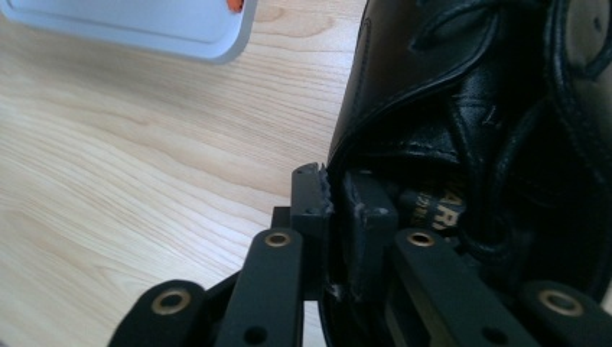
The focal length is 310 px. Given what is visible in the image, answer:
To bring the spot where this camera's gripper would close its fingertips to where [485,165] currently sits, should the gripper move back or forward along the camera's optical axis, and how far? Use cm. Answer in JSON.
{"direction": "back", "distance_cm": 3.6}

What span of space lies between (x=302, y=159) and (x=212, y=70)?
8.8 centimetres

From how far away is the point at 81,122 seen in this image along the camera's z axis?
256mm

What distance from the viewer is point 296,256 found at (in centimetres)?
6.8

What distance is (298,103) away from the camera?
7.58 inches

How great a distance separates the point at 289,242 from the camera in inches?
2.85

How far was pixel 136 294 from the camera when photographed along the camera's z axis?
0.245 metres

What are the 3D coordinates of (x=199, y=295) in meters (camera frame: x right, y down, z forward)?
(-0.020, 0.023, 0.059)

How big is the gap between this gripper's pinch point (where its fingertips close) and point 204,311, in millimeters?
64

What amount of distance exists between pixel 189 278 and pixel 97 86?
0.169 metres

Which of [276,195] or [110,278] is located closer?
[276,195]

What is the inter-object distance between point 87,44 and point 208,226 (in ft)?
0.590

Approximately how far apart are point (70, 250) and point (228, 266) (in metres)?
0.160

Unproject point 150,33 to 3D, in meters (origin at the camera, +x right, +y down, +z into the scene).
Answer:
(-0.106, -0.096, 0.215)

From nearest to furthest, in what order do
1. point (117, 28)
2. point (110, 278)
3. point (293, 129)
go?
point (293, 129), point (117, 28), point (110, 278)

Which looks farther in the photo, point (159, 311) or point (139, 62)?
point (139, 62)

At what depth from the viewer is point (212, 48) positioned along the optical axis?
0.652ft

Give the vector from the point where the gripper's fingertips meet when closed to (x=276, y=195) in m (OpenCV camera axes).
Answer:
(-0.027, 0.008, 0.088)

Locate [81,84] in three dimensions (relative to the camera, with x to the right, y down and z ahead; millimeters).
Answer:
(-183, -72, 254)

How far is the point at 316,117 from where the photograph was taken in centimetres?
18.9

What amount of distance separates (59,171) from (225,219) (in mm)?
170

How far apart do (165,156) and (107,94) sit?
0.075m

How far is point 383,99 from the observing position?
3.10 inches

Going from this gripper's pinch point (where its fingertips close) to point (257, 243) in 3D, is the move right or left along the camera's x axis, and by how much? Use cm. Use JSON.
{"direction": "left", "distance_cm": 2.0}

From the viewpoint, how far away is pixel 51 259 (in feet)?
0.912

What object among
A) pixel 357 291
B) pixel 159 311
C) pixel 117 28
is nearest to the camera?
pixel 159 311

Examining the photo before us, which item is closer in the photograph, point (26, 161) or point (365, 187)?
point (365, 187)
